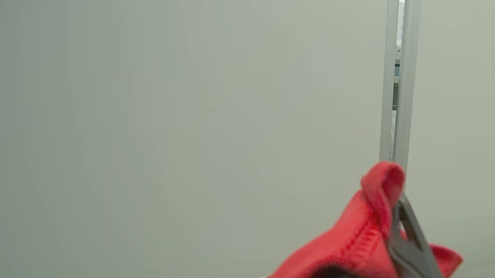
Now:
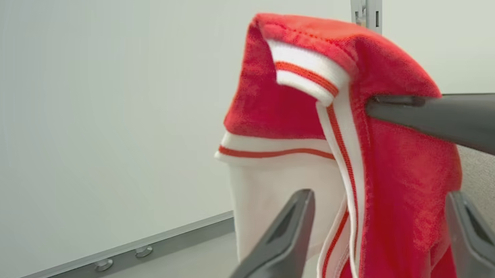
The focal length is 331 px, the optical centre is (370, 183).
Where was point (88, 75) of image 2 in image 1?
[124, 220]
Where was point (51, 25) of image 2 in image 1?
[106, 175]
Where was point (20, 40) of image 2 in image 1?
[73, 184]
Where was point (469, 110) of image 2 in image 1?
moved
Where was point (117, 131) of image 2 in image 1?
[134, 274]
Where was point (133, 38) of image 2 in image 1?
[176, 191]
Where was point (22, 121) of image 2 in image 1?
[47, 256]
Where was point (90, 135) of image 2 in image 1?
[108, 275]
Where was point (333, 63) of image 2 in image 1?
moved
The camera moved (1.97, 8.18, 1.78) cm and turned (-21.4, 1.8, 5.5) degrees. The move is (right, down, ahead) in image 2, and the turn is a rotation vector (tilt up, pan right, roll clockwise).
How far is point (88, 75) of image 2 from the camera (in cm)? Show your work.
Match in image 1: (124, 220)
Lens distortion: too large to triangulate
Depth by eye ~ 55.8 cm
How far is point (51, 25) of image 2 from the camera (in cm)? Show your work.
Match in image 1: (106, 175)
Lens distortion: too large to triangulate
Depth by eye ~ 50.2 cm
